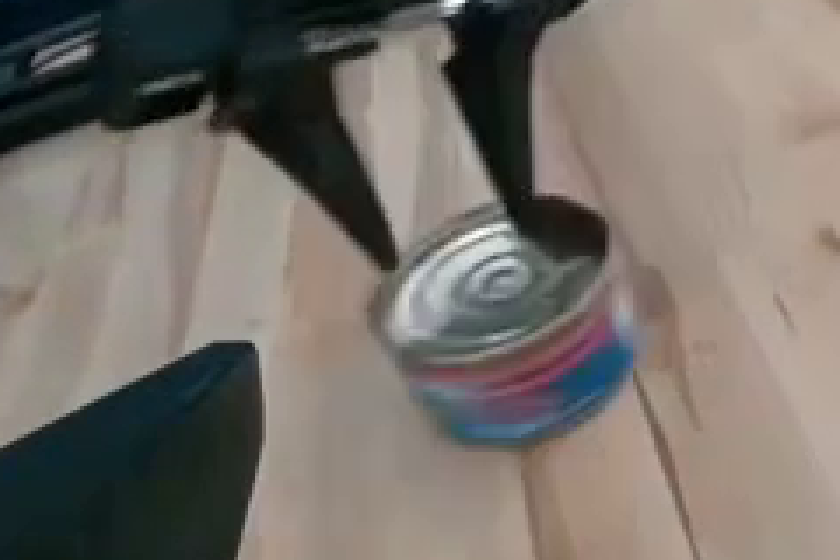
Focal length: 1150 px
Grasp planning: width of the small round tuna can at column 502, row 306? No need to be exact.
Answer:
Somewhere near 3 in.
